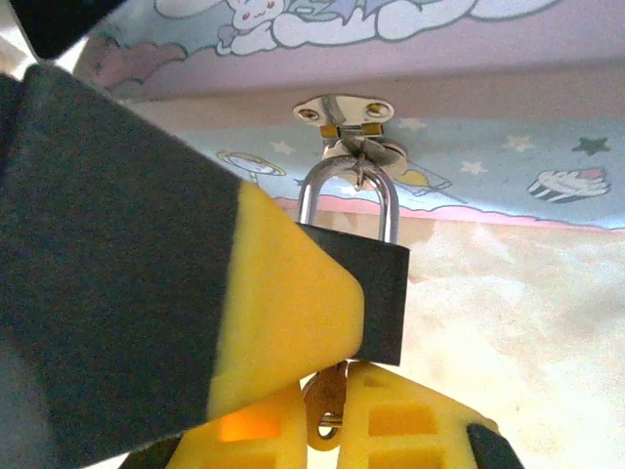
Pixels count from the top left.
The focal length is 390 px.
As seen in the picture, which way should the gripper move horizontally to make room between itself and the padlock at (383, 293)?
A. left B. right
A
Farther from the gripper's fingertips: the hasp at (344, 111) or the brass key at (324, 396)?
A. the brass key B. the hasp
B
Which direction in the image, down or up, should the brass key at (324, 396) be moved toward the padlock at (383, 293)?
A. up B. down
A
